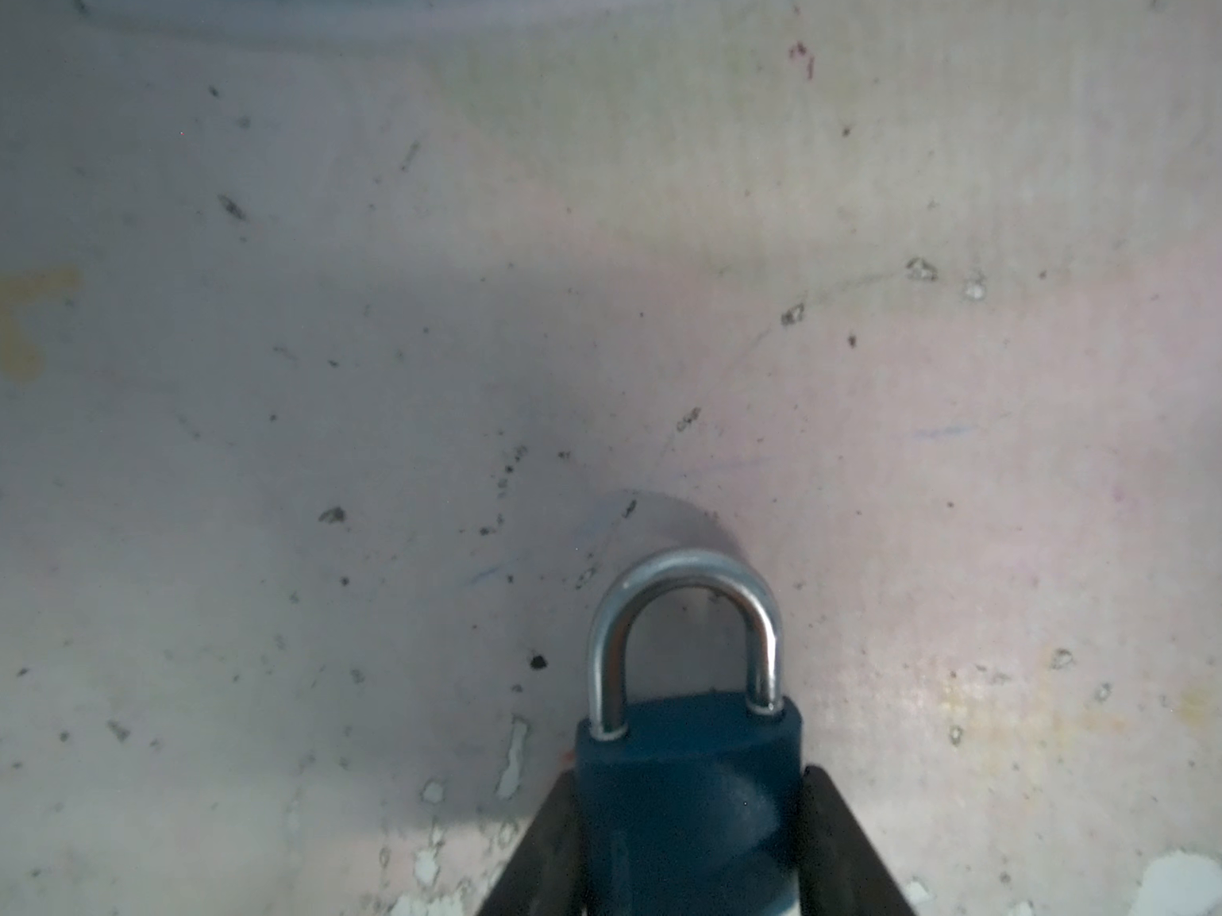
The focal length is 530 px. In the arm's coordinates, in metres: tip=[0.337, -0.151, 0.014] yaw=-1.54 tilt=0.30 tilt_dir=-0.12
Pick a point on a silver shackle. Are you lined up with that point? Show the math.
Silver shackle: at (673, 570)
Where the gripper would land: (682, 794)
Offset right in the image ≈ -0.002 m
Offset up in the image ≈ 0.038 m
Image right, in the arm's axes = (cos(yaw), sin(yaw)) = (cos(-1.54), sin(-1.54)) = (0.031, -1.000)
Image up, in the arm's axes = (-sin(yaw), cos(yaw)) = (1.000, 0.031)
Move = offset right * image right + offset up * image up = -0.002 * (0.031, -1.000) + 0.038 * (1.000, 0.031) = (0.038, 0.003) m
Target = tip + move = (0.337, -0.151) + (0.038, 0.003) = (0.375, -0.148) m
Distance to move = sqrt(0.038^2 + 0.003^2) = 0.038 m
Lined up (within 0.02 m)? 0.038 >= 0.02, so no
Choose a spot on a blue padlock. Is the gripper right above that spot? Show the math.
Blue padlock: at (689, 768)
Where the gripper would land: (682, 794)
Offset right in the image ≈ 0.000 m
Offset up in the image ≈ 0.014 m
Image right, in the arm's axes = (cos(yaw), sin(yaw)) = (cos(-1.54), sin(-1.54)) = (0.031, -1.000)
Image up, in the arm's axes = (-sin(yaw), cos(yaw)) = (1.000, 0.031)
Move = offset right * image right + offset up * image up = 0.000 * (0.031, -1.000) + 0.014 * (1.000, 0.031) = (0.014, 0.000) m
Target = tip + move = (0.337, -0.151) + (0.014, 0.000) = (0.351, -0.151) m
Distance to move = sqrt(0.014^2 + 0.000^2) = 0.014 m
Lined up (within 0.02 m)? 0.014 < 0.02, so yes
